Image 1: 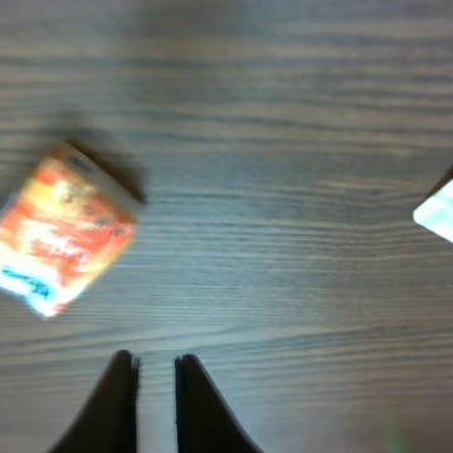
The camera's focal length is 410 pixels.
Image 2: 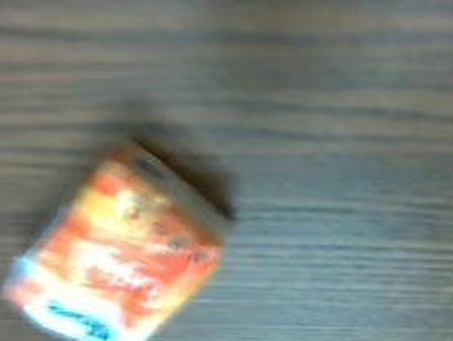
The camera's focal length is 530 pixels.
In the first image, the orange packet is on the left.
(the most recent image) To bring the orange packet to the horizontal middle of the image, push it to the right.
